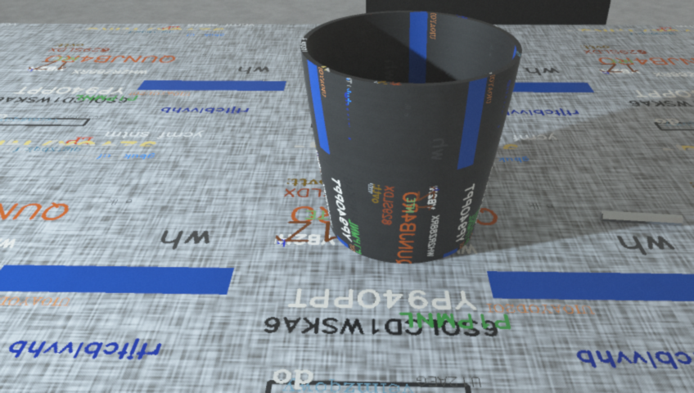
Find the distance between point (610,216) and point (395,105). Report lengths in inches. 5.6 inches
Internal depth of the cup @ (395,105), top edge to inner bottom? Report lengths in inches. 3.5 inches
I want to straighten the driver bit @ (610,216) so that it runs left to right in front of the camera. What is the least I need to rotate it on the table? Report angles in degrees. 6°
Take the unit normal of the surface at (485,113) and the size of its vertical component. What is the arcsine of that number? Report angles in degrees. 6°
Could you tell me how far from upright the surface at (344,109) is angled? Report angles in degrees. 6°
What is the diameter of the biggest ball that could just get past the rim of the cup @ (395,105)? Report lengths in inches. 3.5 inches
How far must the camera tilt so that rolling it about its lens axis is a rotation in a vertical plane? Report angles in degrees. 32°
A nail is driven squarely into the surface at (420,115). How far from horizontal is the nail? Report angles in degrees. 5°
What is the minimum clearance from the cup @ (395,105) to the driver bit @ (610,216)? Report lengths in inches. 2.4 inches
